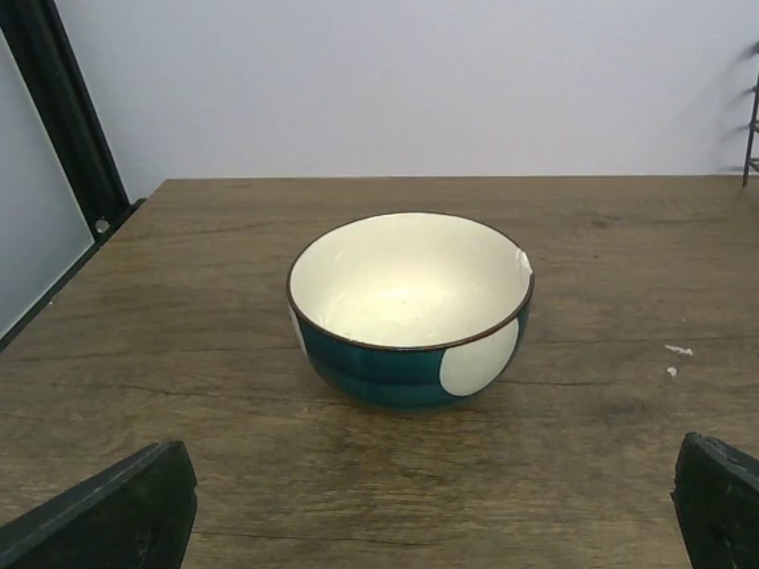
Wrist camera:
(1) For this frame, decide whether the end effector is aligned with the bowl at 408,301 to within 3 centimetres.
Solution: No.
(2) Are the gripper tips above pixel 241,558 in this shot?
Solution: Yes.
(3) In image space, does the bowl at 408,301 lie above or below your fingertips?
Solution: Above.
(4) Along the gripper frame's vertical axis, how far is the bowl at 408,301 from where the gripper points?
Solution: 5.9 centimetres down.
